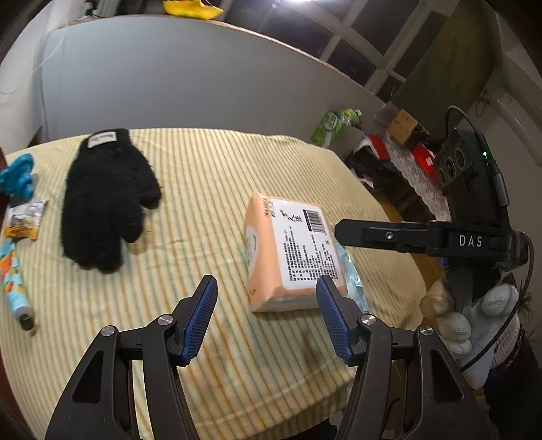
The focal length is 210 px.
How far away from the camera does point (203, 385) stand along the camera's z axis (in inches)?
4.75

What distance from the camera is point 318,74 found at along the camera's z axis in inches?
25.27

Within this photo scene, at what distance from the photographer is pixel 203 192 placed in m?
0.24

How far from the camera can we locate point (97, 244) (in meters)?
0.13

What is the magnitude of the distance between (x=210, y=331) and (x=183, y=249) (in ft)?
0.27

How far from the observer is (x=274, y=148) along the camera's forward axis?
1.221 feet

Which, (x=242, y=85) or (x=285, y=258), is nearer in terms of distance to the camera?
(x=285, y=258)

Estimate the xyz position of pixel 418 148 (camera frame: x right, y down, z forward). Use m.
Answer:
(0.816, -0.410, 0.841)

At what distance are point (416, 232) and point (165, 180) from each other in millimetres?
248

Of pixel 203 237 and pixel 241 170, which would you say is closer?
pixel 203 237

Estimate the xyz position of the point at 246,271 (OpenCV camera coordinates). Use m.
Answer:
(-0.020, 0.045, 0.199)

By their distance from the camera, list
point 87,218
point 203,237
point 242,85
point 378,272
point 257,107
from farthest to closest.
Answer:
point 257,107, point 242,85, point 378,272, point 203,237, point 87,218

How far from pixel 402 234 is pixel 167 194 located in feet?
0.73

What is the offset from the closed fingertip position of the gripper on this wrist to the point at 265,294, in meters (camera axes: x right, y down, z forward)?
(0.000, 0.018, 0.022)

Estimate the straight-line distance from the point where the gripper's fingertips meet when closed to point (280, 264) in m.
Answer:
0.03

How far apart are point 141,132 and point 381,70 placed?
2267 mm

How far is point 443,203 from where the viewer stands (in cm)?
80.4

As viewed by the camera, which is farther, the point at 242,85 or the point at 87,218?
the point at 242,85

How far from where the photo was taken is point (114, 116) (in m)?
0.46

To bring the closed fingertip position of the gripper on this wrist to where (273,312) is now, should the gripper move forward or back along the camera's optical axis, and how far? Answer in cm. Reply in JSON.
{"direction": "forward", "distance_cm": 5.3}

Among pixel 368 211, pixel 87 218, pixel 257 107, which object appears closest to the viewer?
pixel 87 218

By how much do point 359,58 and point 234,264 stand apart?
2060 millimetres

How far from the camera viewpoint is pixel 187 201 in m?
0.22

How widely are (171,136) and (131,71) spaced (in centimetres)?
39.9

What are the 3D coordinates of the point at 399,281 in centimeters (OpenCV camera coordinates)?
(22.3, 9.5, 28.8)

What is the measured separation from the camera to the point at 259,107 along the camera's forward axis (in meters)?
0.70

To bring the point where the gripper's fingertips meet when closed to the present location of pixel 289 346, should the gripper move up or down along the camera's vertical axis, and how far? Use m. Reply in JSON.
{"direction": "down", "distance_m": 0.076}
